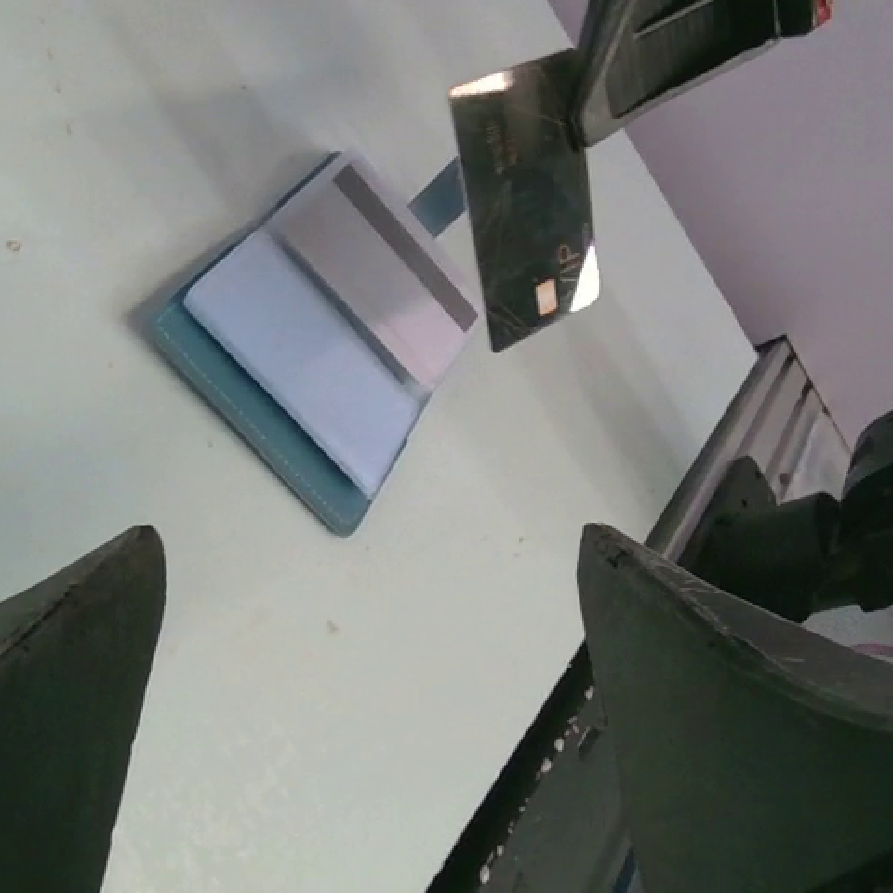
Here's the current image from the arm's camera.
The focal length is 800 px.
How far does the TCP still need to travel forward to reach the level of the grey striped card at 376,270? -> Close to 0.186 m.
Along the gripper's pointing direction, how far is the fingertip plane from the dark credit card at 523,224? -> About 0.139 m, forward only.
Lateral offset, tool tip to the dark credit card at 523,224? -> About 0.049 m to the right, I think.
